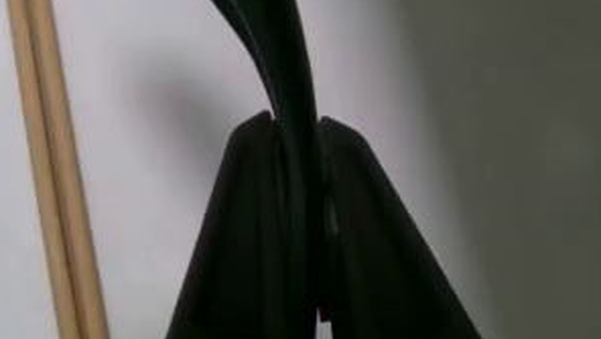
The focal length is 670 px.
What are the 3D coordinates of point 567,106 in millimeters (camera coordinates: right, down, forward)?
(99, -24, 257)

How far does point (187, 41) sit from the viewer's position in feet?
0.720

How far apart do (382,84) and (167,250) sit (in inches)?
3.79

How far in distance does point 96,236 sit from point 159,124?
41 mm

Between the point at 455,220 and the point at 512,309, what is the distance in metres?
0.035

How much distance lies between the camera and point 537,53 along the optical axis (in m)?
0.259

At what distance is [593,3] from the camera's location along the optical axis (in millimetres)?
271

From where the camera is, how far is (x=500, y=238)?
236 mm

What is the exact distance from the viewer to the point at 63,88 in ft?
0.663

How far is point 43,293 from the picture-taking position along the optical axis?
0.189 m

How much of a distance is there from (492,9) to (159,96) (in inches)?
5.23

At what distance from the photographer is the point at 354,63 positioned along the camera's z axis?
23.8 centimetres

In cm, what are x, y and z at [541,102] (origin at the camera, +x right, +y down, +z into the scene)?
(8.9, -2.5, 25.4)

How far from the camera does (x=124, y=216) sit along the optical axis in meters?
0.200

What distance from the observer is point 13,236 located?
190mm

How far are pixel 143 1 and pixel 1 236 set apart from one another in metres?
0.089

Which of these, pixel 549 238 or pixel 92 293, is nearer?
pixel 92 293

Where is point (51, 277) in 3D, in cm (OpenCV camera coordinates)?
(-7.3, 3.2, 18.9)

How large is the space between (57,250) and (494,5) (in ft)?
0.599
